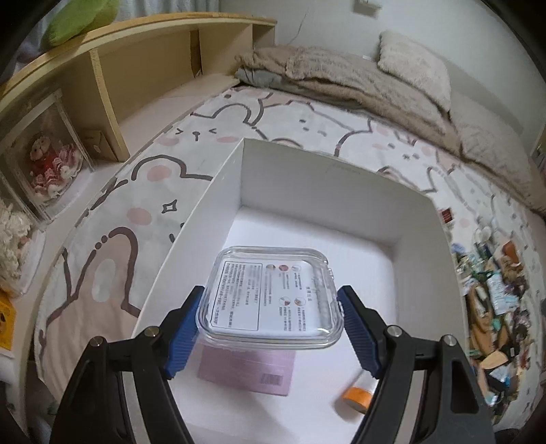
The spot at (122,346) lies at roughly 6 cm from the camera.
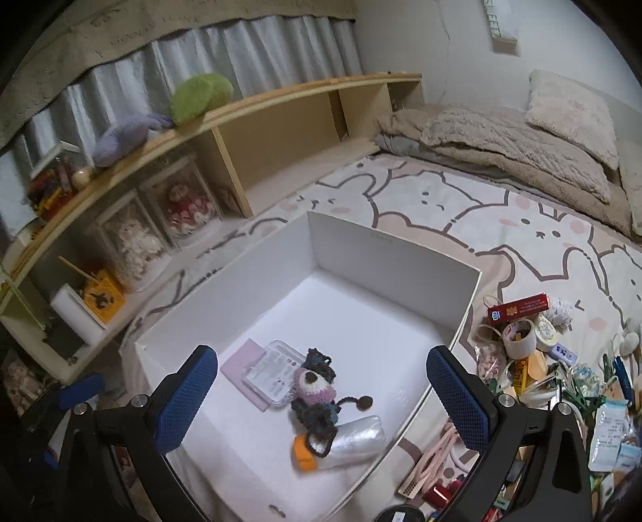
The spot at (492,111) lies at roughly 57 cm from the camera.
